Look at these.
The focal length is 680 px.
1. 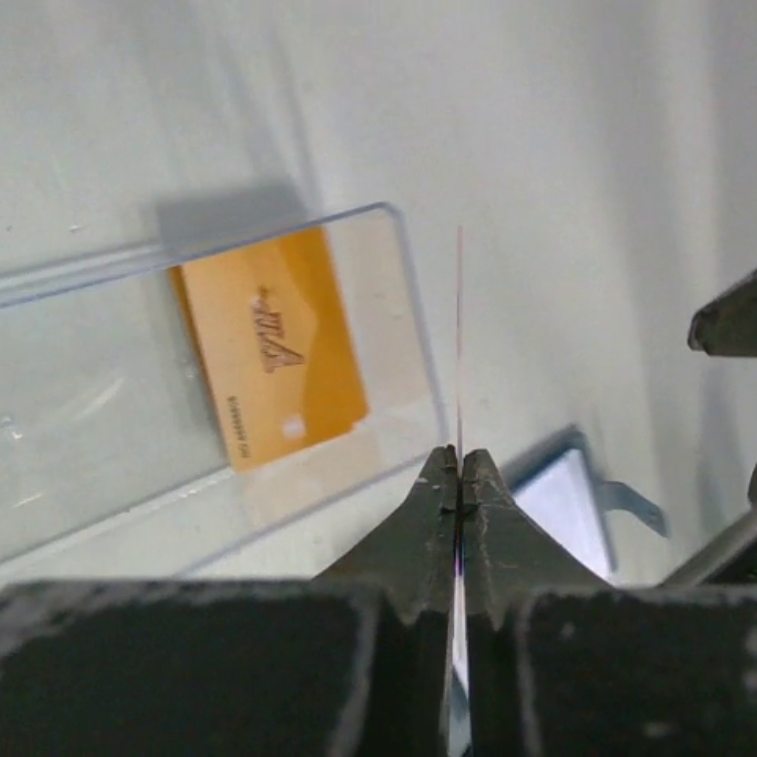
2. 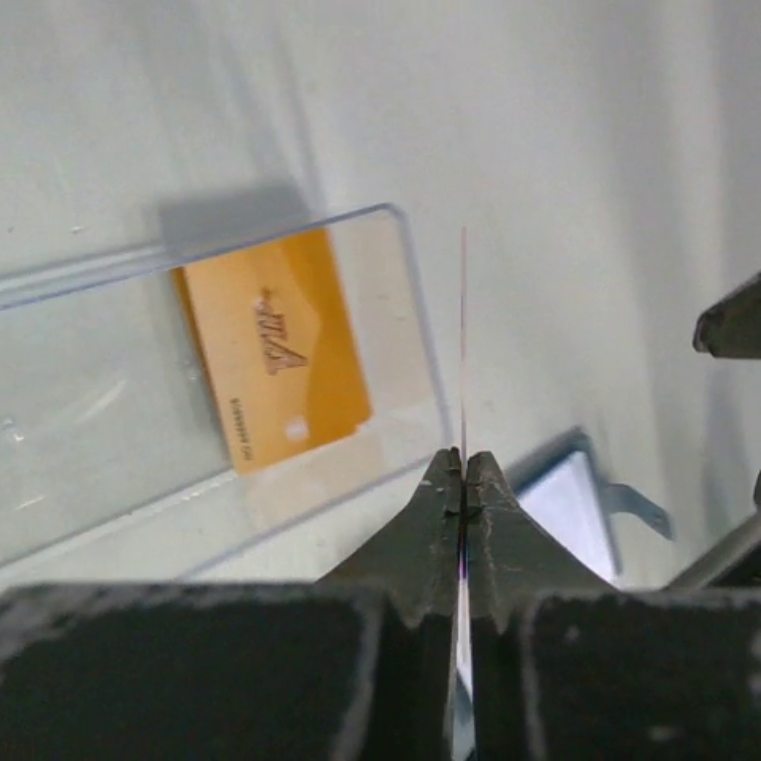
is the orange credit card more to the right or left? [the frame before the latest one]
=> left
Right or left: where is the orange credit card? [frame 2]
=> left
